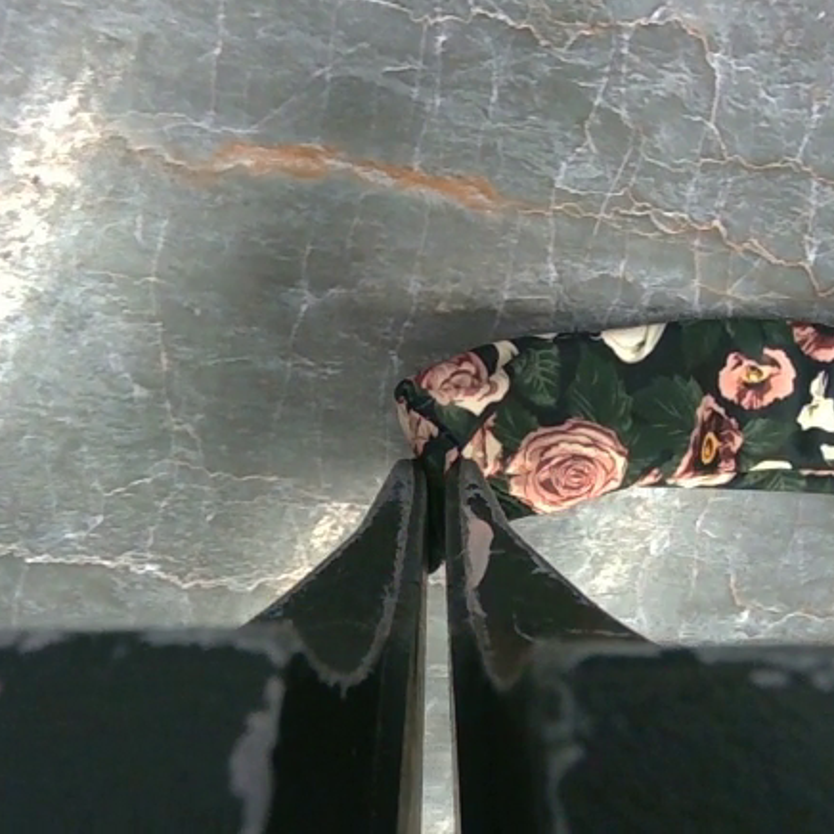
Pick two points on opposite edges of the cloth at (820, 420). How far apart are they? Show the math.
Physical span: about 3.9 cm
Edges: (819, 325), (822, 490)
Apparent span = sqrt((822 - 819)^2 + (490 - 325)^2) = 165 px
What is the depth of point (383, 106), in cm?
15.1
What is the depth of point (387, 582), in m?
0.090
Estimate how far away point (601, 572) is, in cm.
19.2
